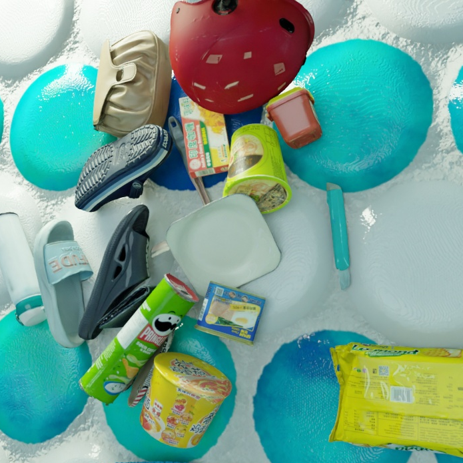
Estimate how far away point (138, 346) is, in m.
0.981
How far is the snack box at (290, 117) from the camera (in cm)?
102.3
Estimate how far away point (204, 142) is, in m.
1.079
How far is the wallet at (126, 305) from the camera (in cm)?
107.6
